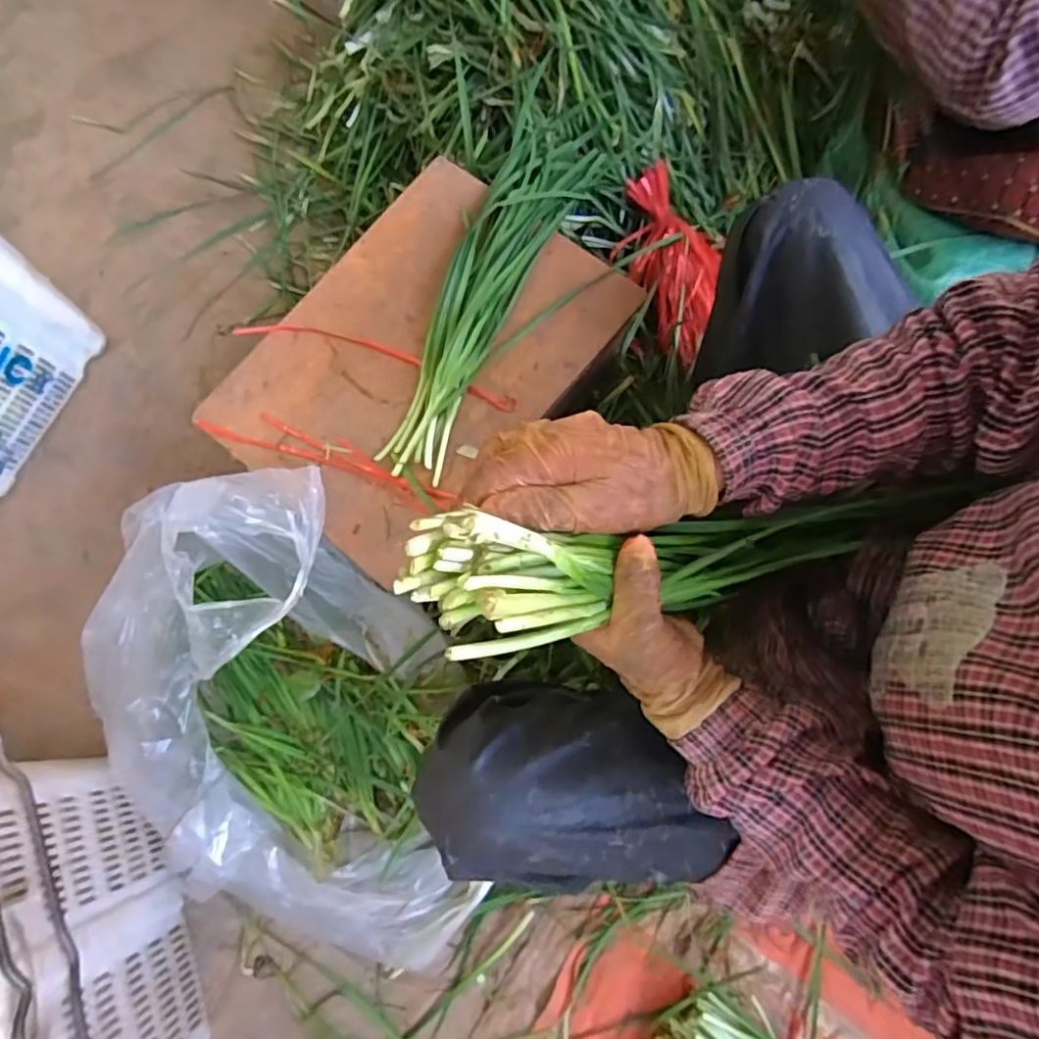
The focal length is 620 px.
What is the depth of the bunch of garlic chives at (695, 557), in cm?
37.1
